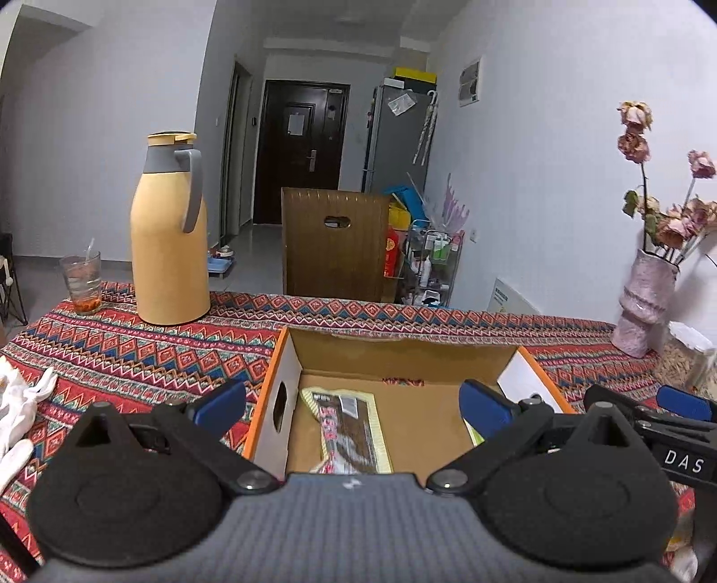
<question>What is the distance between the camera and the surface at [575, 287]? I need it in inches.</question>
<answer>39.1 inches</answer>
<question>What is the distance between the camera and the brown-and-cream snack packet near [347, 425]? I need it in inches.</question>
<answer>13.3 inches</answer>
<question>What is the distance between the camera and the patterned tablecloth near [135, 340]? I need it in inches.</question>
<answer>17.2 inches</answer>
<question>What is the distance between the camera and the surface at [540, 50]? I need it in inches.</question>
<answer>41.5 inches</answer>
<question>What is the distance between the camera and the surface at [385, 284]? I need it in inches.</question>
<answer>77.6 inches</answer>
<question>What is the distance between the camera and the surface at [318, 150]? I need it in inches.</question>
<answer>171.2 inches</answer>
